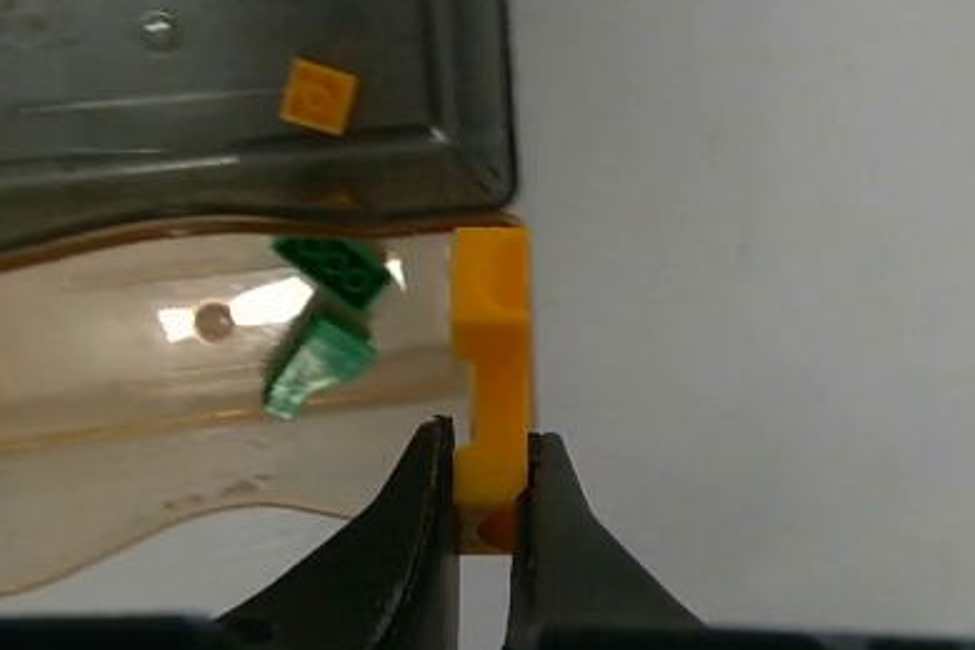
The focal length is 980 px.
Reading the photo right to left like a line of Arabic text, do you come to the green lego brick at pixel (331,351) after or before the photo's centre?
after
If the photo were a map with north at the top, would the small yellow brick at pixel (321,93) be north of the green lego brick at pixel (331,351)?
yes
